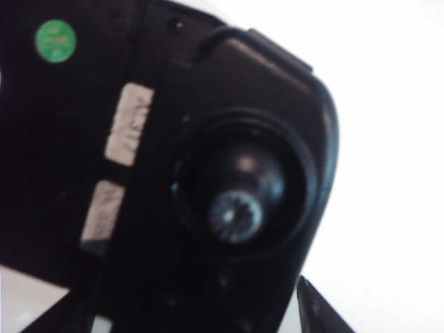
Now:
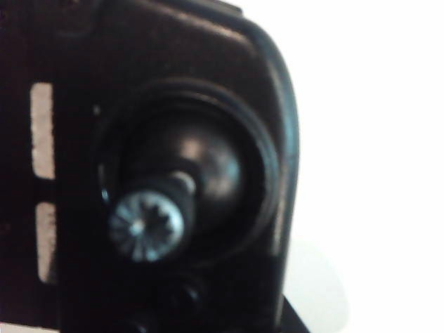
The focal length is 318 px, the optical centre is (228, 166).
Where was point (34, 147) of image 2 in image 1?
[111, 133]
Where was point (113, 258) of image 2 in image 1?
[166, 238]
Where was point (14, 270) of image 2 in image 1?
[63, 234]
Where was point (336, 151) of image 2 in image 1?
[350, 181]
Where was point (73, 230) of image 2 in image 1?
[137, 209]
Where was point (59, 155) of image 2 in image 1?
[139, 145]
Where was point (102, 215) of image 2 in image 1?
[166, 200]
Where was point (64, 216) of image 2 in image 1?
[132, 196]
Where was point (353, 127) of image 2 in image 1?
[369, 164]
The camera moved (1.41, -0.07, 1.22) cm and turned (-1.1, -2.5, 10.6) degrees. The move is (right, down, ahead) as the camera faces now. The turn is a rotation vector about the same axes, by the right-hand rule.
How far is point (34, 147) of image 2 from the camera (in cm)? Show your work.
Match in image 1: (111, 133)
Lens distortion: small
With the camera's turn undone = (111, 133) rotated by (1.1, 2.5, -10.6) degrees = (122, 148)
Parallax in x = 122 - 34 = 88 px
Pixels from centre = 122 - 228 = -106 px
Depth = (focal length × move right - pixels from centre × move ahead) / parallax = (318 × 1.41 - (-106) × 1.22) / 88 = (448.38 - (-129.32)) / 88 = 577.7 / 88 = 6.6 cm
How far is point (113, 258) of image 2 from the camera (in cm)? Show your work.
Match in image 1: (166, 238)
Lens distortion: small
With the camera's turn undone = (166, 238) rotated by (1.1, 2.5, -10.6) degrees = (194, 240)
Parallax in x = 194 - 113 = 81 px
Pixels from centre = 194 - 228 = -34 px
Depth = (focal length × move right - pixels from centre × move ahead) / parallax = (318 × 1.41 - (-34) × 1.22) / 81 = (448.38 - (-41.48)) / 81 = 489.86 / 81 = 6.0 cm
